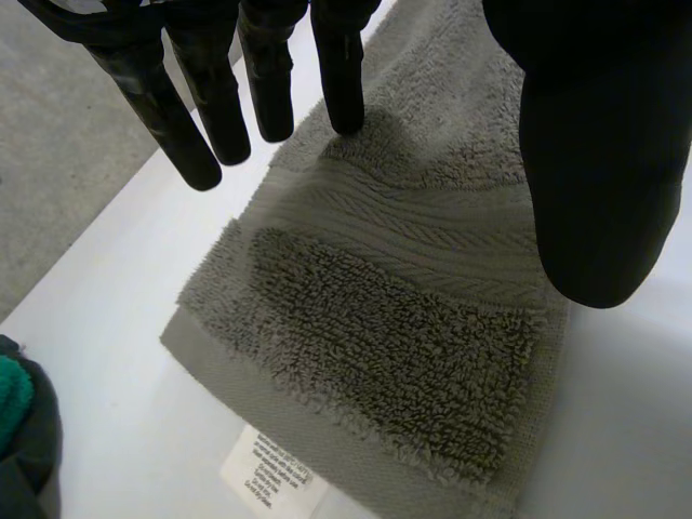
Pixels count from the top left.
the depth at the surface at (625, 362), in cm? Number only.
12.6
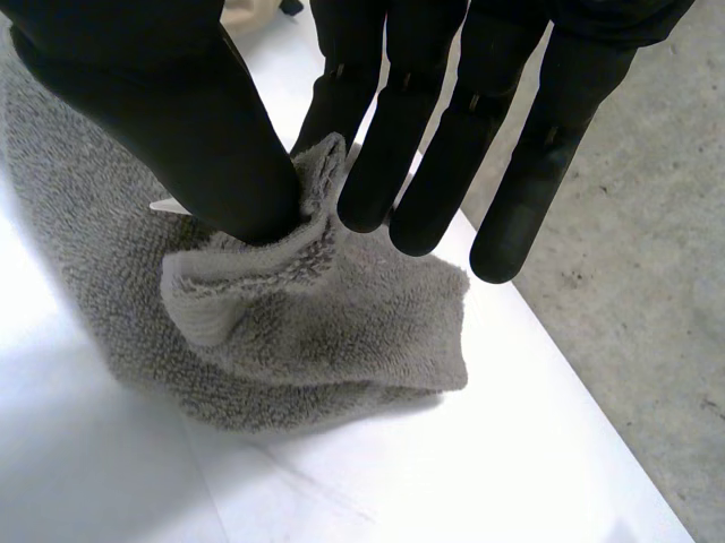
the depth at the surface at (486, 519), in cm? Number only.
27.7
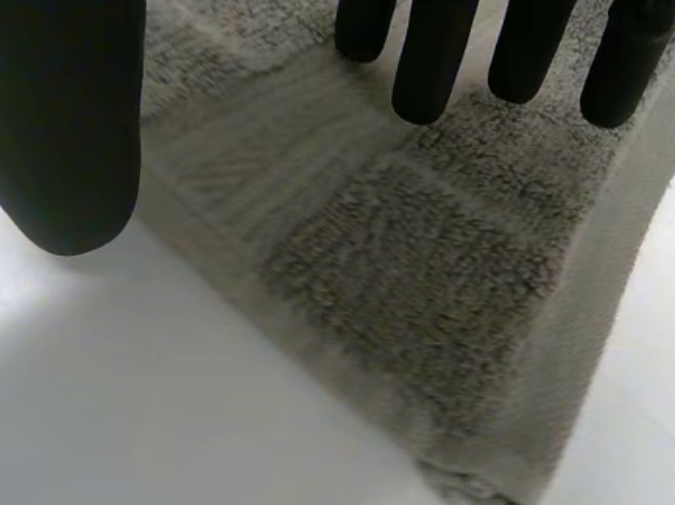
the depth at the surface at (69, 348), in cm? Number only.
10.9
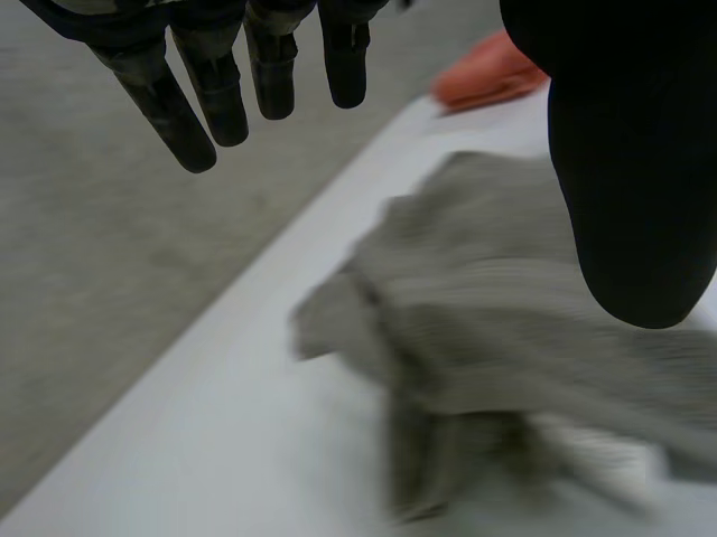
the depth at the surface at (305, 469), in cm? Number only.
32.3
